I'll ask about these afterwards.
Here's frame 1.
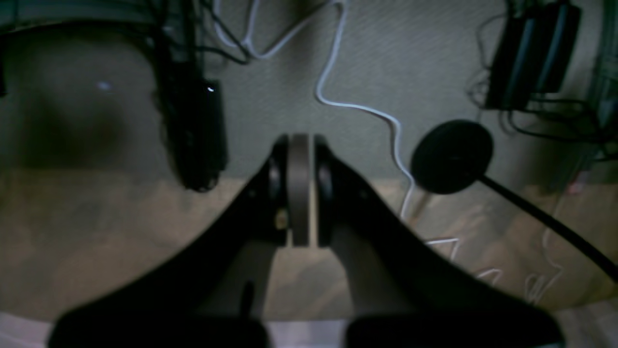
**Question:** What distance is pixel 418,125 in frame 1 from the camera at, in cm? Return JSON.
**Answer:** {"value_cm": 64.7}

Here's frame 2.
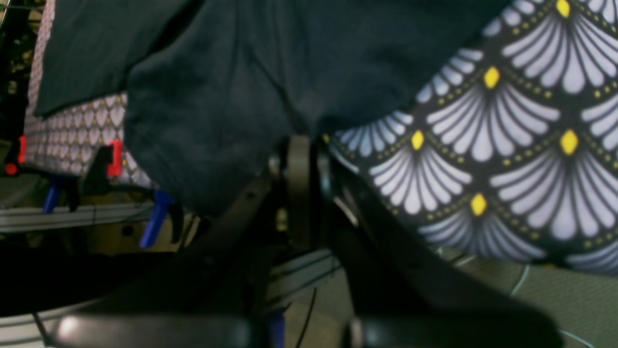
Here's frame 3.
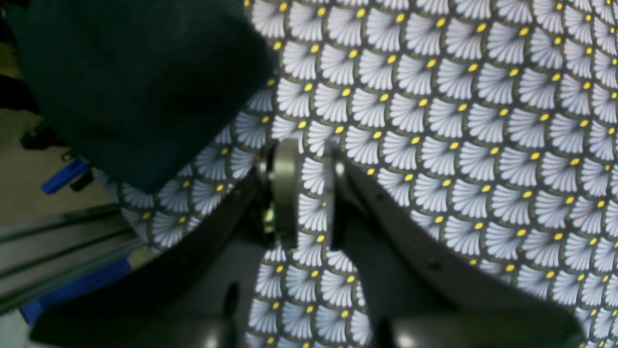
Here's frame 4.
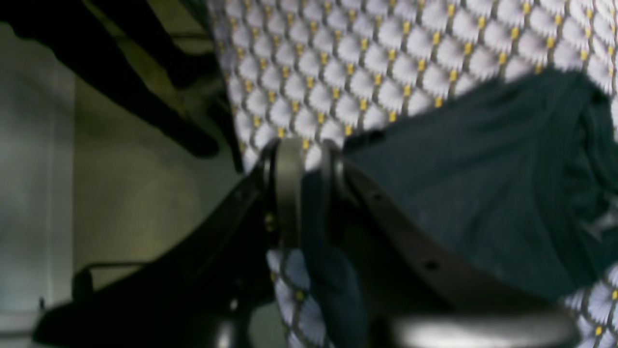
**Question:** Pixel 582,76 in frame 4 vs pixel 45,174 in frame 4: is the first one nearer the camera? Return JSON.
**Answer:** {"value": true}

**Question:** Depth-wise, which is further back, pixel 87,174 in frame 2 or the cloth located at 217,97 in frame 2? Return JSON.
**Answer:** {"value": "pixel 87,174 in frame 2"}

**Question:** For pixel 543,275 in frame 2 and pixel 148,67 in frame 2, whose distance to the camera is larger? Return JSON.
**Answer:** {"value": "pixel 543,275 in frame 2"}

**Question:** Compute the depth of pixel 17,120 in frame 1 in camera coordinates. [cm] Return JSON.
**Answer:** {"value_cm": 53.1}

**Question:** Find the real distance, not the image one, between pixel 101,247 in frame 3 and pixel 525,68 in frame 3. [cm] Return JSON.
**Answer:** {"value_cm": 43.5}

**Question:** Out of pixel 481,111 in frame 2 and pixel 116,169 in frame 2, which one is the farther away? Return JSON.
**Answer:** {"value": "pixel 116,169 in frame 2"}

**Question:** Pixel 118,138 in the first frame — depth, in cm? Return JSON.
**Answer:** {"value_cm": 57.4}

